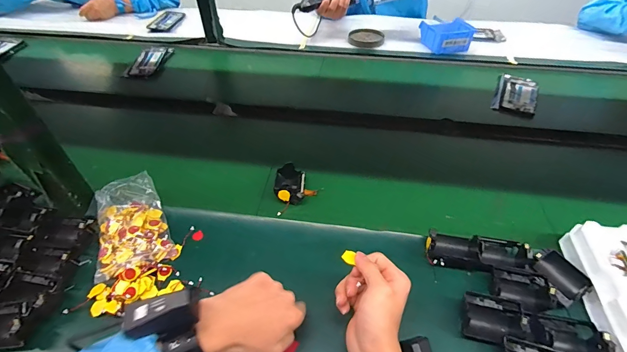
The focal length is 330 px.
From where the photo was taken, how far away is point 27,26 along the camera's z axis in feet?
4.063

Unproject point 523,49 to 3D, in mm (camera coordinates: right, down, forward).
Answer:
(638, -384, 1006)

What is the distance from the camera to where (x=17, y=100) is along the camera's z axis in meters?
0.423

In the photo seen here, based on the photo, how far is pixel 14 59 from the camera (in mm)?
1074

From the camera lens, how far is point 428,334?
42.7cm

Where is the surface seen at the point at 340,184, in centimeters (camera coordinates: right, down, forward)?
(5.1, 1.6, 62.1)

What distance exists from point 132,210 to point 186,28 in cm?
85.1

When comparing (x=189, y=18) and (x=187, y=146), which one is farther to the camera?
(x=189, y=18)

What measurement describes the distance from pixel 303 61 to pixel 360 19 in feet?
0.970

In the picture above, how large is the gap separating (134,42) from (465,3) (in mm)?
1881

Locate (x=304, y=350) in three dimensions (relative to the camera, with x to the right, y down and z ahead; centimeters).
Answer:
(-1.1, 22.7, 42.6)

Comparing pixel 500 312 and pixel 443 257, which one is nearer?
pixel 500 312

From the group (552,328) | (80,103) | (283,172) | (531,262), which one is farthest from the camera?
(80,103)

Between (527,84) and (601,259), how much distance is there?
1.868 feet

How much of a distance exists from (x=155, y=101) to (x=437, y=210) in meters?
0.853

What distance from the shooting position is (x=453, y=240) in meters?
0.518

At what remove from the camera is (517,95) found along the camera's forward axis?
2.753 feet

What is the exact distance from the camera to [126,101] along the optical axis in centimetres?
96.8

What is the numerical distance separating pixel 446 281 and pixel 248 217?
322 millimetres

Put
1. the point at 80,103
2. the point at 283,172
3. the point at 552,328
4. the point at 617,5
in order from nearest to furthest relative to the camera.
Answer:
the point at 552,328 → the point at 283,172 → the point at 80,103 → the point at 617,5

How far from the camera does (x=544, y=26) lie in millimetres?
1161

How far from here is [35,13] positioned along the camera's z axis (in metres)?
1.303
